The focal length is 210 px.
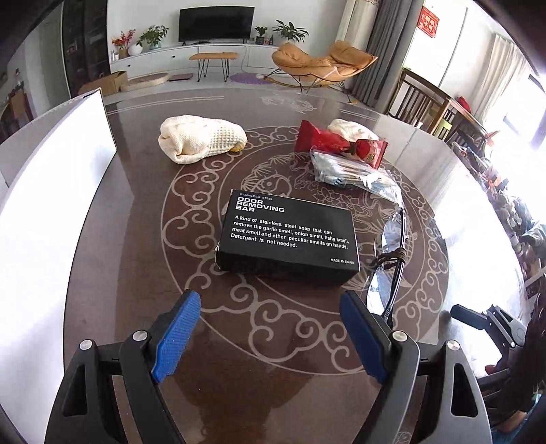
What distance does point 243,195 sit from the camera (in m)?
0.161

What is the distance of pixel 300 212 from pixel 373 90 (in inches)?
103.41

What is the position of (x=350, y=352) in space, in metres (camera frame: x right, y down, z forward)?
(0.066, 0.091, 0.139)

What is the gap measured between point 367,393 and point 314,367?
2.18 inches

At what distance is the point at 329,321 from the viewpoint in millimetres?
151

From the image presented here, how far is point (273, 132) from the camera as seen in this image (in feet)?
0.932

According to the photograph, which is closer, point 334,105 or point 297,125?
point 297,125

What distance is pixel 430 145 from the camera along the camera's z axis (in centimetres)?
43.9

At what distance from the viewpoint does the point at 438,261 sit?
203 mm

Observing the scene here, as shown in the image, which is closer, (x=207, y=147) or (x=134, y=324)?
(x=134, y=324)

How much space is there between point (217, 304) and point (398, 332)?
0.121 metres

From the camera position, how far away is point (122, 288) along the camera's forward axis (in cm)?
13.8

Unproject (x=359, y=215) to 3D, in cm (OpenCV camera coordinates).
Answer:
(10.2, -2.4, 21.7)

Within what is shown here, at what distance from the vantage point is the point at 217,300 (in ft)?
0.488

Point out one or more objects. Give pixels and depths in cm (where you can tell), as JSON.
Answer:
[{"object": "clear packet", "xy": [355, 176]}, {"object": "white container", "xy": [51, 191]}, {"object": "red wrapper", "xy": [341, 145], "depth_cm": 23.7}, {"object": "black box", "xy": [288, 236], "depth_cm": 14.7}]

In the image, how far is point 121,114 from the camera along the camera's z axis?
288mm

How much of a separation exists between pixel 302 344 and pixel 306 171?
19.1 centimetres

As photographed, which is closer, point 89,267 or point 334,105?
point 89,267
